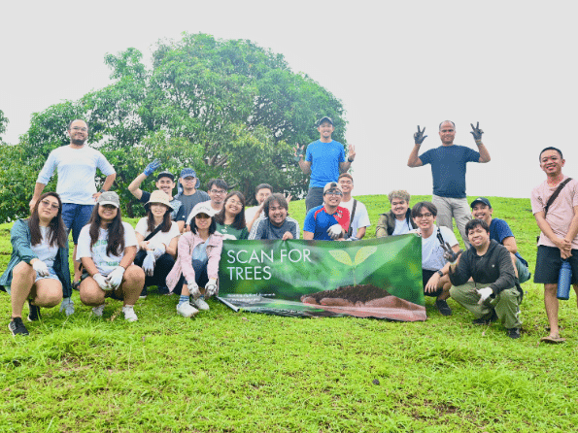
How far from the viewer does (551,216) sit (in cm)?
444

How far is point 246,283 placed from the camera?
18.1 feet

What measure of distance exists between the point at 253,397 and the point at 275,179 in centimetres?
1819

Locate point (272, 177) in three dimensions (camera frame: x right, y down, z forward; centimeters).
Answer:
(-78, -187, 2085)

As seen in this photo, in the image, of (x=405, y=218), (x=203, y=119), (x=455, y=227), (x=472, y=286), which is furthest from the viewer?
(x=203, y=119)

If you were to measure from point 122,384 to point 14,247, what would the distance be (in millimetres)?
2026

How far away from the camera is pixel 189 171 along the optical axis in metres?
7.03

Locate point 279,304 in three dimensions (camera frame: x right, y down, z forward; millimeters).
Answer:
(-117, 1061, 5298)

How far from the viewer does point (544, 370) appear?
3.74m

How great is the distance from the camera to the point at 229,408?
297 centimetres

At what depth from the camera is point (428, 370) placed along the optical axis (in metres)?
3.61

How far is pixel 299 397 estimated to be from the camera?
311cm

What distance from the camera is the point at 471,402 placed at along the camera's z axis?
10.4 ft

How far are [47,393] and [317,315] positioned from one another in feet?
9.35

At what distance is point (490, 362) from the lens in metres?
3.82

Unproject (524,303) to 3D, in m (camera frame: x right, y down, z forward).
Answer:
(3.23, 1.19, 6.00)

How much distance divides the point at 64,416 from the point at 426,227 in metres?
4.27

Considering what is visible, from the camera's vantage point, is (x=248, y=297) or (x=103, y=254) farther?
(x=248, y=297)

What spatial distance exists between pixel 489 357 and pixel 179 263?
3.40m

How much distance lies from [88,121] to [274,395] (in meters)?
17.1

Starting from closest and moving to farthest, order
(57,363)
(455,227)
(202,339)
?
1. (57,363)
2. (202,339)
3. (455,227)

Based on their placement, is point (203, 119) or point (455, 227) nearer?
point (455, 227)
